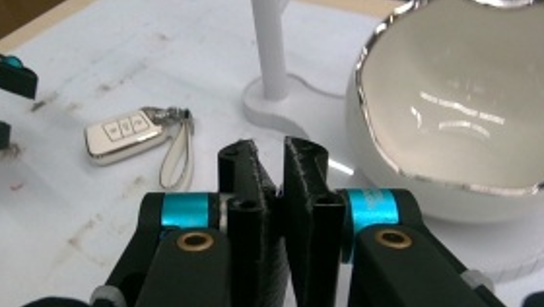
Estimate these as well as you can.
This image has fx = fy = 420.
Tell me the actual length of the fob.
Options: 8.8 cm | 5.9 cm
Answer: 5.9 cm
what is distance of the fob to the camera
Options: 77.0 cm | 16.1 cm | 7.4 cm | 35.2 cm
Answer: 35.2 cm
